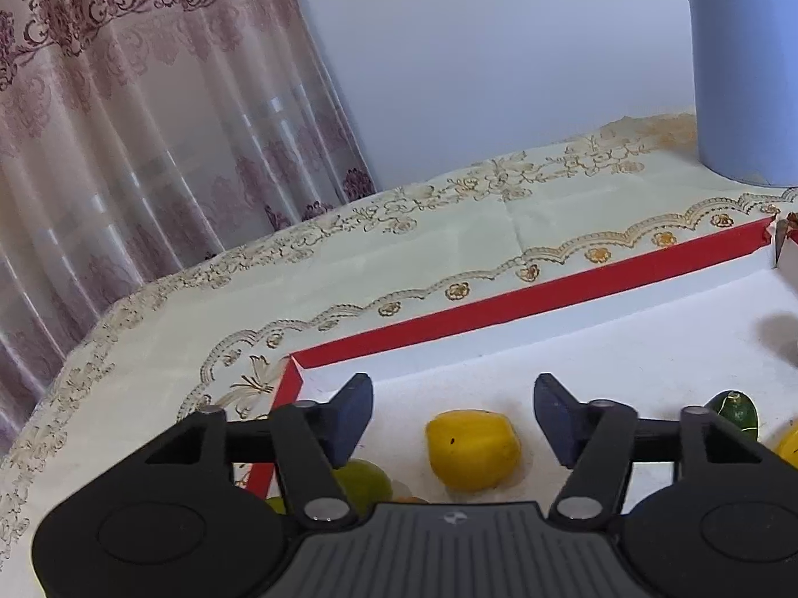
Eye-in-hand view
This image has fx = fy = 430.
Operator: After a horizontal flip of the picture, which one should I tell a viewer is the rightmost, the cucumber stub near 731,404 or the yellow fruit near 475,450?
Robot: the yellow fruit
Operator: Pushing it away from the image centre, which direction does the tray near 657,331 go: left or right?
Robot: right
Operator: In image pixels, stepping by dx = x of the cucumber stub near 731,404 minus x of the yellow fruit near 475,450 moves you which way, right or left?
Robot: right
